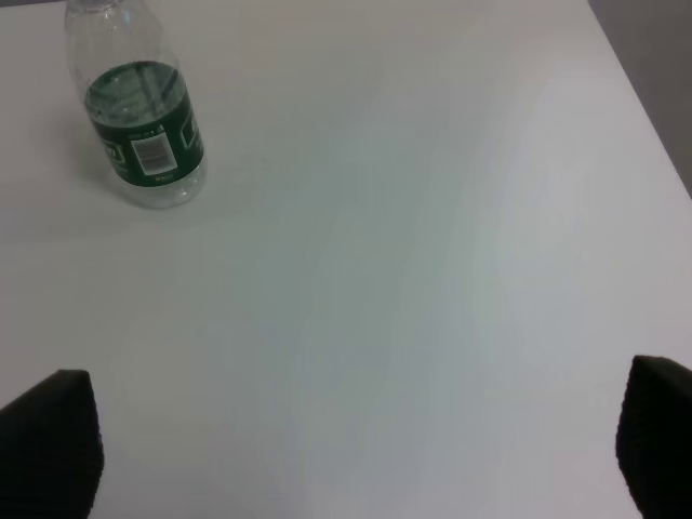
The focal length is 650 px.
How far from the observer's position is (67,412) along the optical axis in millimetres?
105

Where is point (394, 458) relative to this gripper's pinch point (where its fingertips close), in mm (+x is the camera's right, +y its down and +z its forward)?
(21, 70, 217)

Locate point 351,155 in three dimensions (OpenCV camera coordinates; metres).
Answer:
(0.006, -0.078, 0.467)

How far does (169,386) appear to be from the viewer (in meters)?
0.363

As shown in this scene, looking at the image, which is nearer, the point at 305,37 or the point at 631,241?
the point at 631,241

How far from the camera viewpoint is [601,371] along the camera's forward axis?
14.35 inches

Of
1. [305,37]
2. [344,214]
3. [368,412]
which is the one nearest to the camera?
[368,412]

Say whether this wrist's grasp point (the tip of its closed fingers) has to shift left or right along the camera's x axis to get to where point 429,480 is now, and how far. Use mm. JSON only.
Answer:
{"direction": "right", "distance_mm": 39}

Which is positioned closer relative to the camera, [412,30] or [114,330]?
[114,330]

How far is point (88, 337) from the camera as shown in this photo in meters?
0.383

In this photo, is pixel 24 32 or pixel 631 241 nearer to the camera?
pixel 631 241

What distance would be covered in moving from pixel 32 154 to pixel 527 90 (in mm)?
369

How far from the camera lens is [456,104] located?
497 mm

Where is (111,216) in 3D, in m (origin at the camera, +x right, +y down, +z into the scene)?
(-0.154, -0.031, 0.436)

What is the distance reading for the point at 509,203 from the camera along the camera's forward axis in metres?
0.438

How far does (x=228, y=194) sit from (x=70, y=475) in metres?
0.351

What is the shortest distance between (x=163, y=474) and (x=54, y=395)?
0.250 meters

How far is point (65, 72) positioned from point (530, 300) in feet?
1.308

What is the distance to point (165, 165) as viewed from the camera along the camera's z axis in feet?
1.320

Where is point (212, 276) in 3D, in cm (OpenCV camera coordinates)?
(-8.2, 0.8, 40.7)

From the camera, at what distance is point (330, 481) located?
13.01 inches

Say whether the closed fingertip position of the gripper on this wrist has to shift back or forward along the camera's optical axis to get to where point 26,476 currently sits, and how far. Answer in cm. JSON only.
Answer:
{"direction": "back", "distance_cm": 2.6}

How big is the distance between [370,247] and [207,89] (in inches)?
7.84

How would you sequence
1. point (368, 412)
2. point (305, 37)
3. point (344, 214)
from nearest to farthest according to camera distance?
point (368, 412) < point (344, 214) < point (305, 37)

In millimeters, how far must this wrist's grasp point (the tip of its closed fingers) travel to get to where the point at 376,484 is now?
224

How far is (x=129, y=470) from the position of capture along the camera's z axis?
13.21 inches

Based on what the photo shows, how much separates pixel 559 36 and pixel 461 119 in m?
0.134
